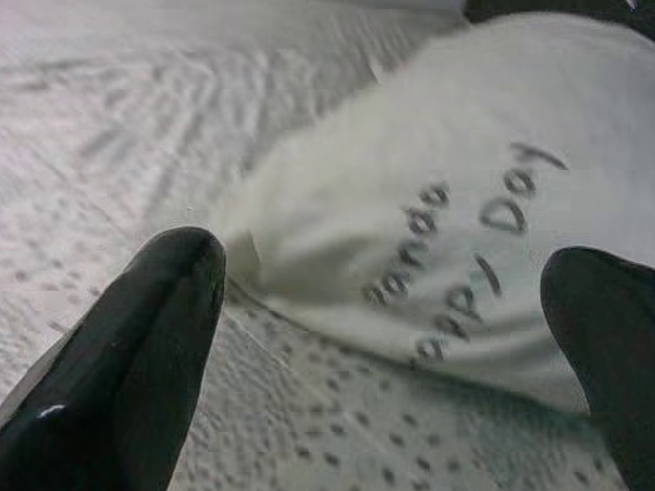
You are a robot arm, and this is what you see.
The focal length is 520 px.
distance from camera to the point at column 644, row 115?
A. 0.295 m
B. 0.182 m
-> A
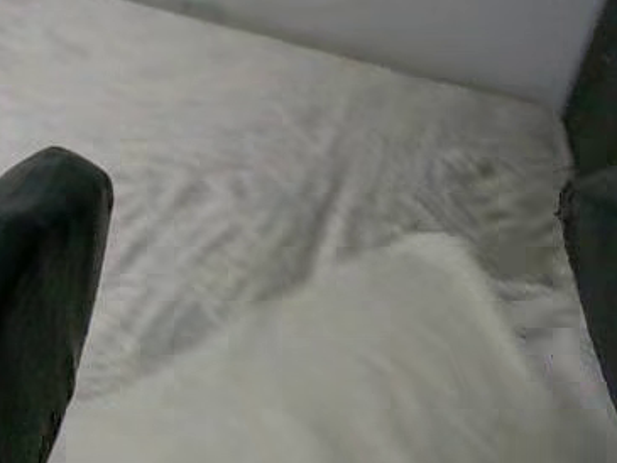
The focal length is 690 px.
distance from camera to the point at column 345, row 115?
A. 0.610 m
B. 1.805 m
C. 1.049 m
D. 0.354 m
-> C
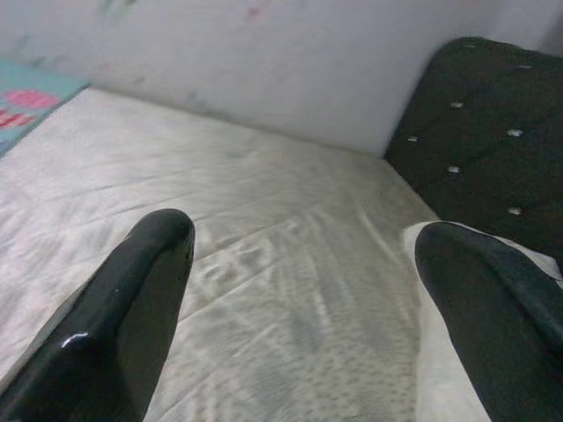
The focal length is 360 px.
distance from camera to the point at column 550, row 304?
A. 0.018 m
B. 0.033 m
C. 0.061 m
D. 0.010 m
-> C
